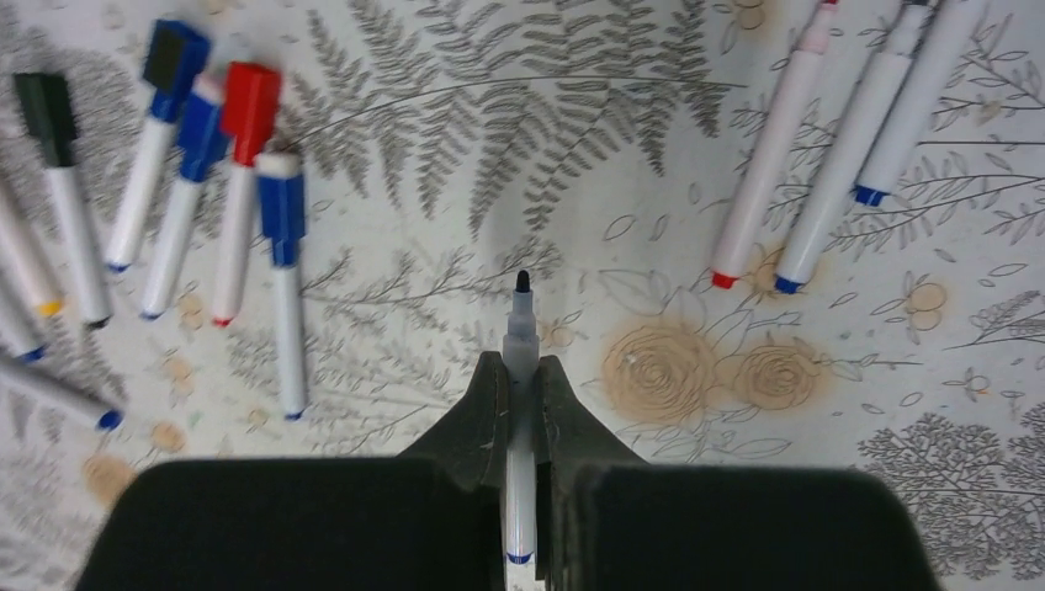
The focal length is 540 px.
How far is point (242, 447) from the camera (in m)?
0.253
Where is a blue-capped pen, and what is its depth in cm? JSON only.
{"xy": [277, 165], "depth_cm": 18.5}
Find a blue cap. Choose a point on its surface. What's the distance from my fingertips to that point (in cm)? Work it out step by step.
Where the fingertips would meet: pixel (524, 367), depth ≈ 14.9 cm
Blue cap: pixel (201, 138), depth ≈ 18.5 cm
Ahead = object depth - fingertip depth = 18.5 - 14.9 = 3.6 cm
Right of the fingertips ≈ -11.4 cm
Down from the fingertips ≈ -7.6 cm
Straight-line distance = sqrt(ahead^2 + right^2 + down^2) = sqrt(3.6^2 + (-11.4)^2 + (-7.6)^2) = 14.2 cm
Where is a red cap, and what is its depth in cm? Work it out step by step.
Pixel: (252, 85)
Edge pixels: (242, 164), (256, 64)
Size in the image = sqrt((256 - 242)^2 + (164 - 64)^2) = 101 px
True size ≈ 3.4 cm
Distance = focal length * true size / size in the image = 540 * 3.4 / 101 = 18.2 cm
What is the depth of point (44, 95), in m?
0.194
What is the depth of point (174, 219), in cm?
20.4
